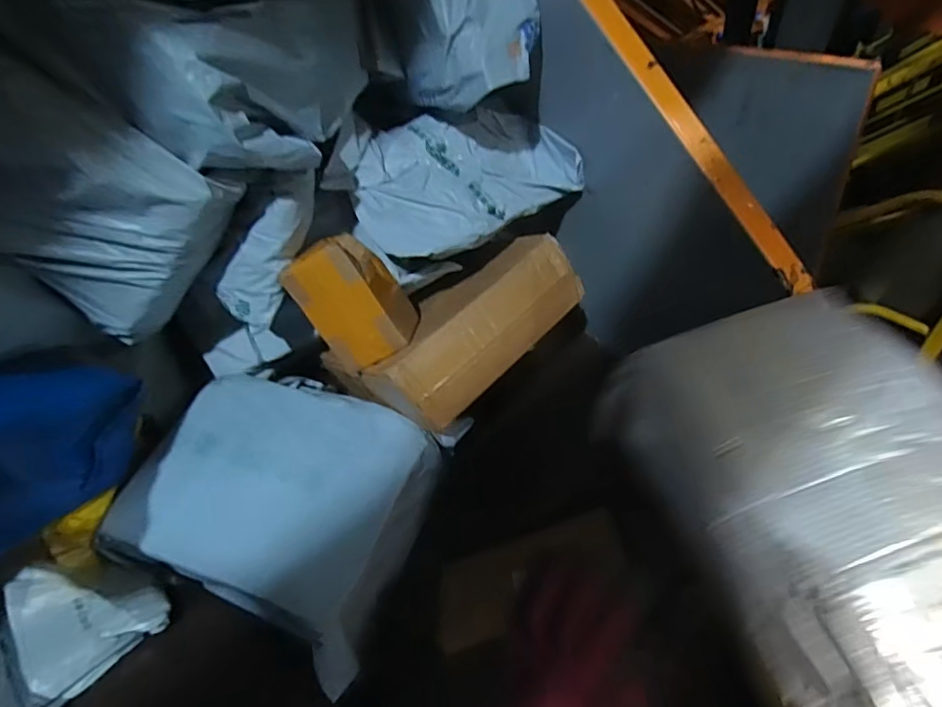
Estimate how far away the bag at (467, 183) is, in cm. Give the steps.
Endpoints: (355, 230), (568, 142)
Actual span: about 27.0 cm
Apparent span = sqrt((568 - 355)^2 + (230 - 142)^2) = 230 px
Focal length: about 540 px
Depth = focal length * actual span / apparent span = 540 * 27.0 / 230 = 63.4 cm
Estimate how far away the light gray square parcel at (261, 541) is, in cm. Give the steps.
Endpoints: (109, 508), (359, 671)
Actual span: about 34.0 cm
Apparent span = sqrt((359 - 109)^2 + (671 - 508)^2) = 298 px
Depth = focal length * actual span / apparent span = 540 * 34.0 / 298 = 61.6 cm
